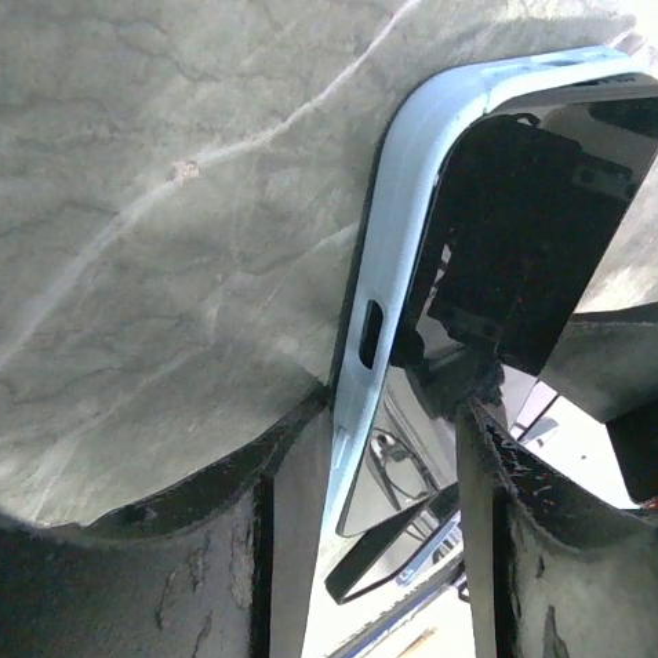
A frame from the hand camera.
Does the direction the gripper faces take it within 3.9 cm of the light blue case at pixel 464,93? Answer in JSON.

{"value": false}

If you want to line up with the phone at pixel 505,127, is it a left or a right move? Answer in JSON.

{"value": "right"}

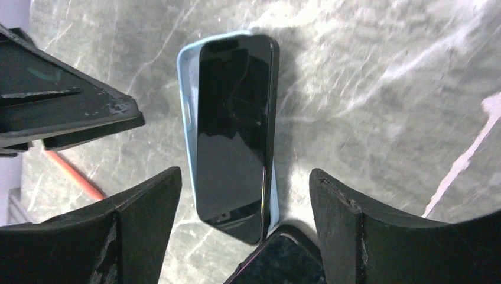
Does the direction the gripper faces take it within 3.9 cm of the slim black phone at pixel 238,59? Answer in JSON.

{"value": true}

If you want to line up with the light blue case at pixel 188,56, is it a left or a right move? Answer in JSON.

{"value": "left"}

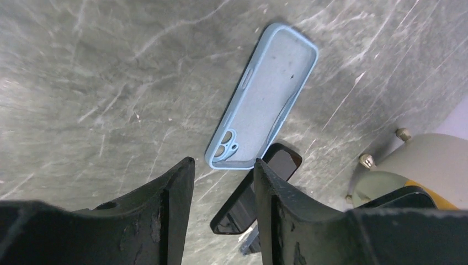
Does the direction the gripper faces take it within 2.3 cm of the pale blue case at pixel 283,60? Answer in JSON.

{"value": false}

